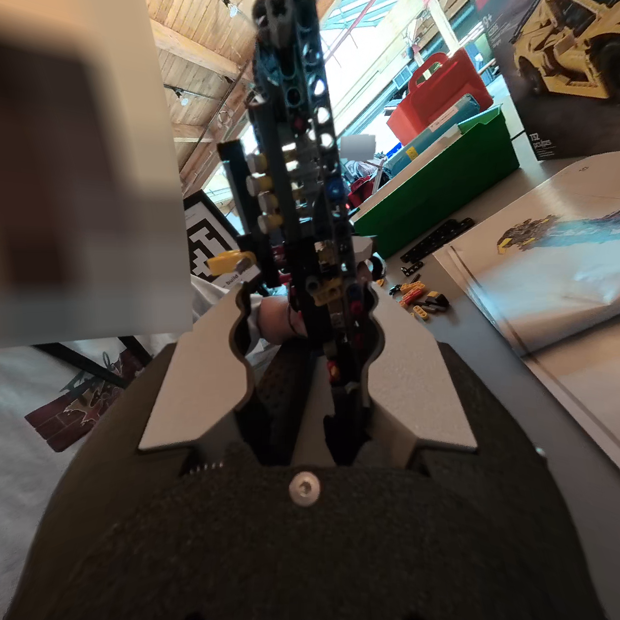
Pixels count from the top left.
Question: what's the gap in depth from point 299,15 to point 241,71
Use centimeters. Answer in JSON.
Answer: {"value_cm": 411.8}

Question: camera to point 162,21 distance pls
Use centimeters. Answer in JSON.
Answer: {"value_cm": 288.9}

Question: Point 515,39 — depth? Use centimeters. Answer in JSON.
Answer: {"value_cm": 30.9}

